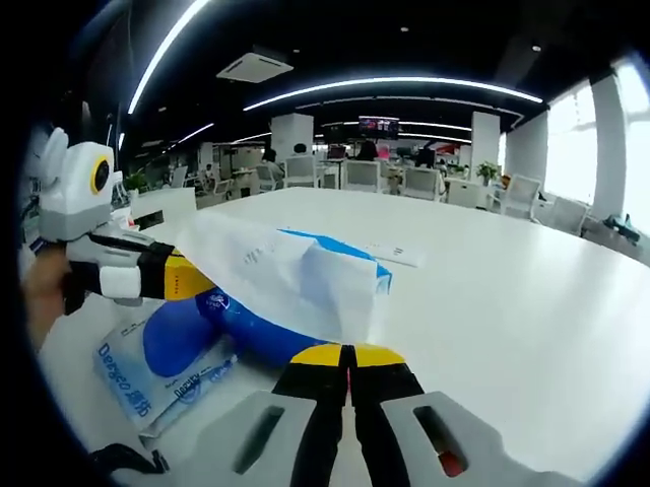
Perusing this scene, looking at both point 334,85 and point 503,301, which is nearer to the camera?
point 503,301

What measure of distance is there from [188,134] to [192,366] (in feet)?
20.244

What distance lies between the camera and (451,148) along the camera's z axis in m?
4.395

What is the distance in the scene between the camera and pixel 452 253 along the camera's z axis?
13.39 inches

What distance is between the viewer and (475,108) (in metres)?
3.389

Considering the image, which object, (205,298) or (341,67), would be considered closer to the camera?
(205,298)

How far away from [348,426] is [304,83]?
4589 mm

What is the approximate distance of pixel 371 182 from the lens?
2516mm

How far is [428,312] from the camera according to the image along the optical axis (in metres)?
0.203

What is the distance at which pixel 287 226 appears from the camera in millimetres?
460

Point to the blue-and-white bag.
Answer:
(279, 289)

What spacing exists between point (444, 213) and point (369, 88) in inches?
169.15

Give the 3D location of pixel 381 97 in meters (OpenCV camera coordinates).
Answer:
(0.837, -3.310, 3.884)

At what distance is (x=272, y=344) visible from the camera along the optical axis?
0.439 ft

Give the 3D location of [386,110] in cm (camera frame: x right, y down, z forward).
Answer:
(103.1, -330.0, 435.1)

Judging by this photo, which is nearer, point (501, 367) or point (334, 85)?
point (501, 367)

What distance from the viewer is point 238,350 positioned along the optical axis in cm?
14.7

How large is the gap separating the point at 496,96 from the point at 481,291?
480.7cm
